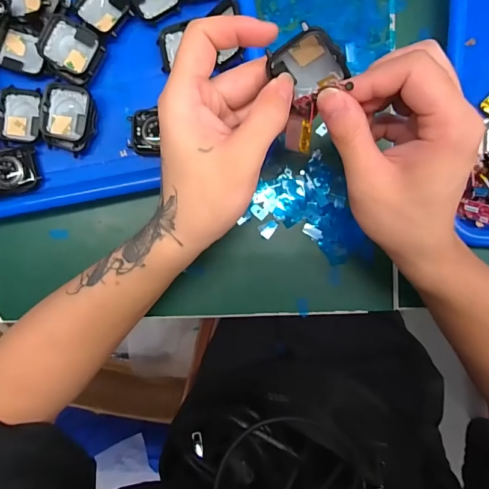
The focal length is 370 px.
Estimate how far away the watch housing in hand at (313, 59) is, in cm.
20.8
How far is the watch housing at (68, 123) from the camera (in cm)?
30.2
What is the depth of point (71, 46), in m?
0.291
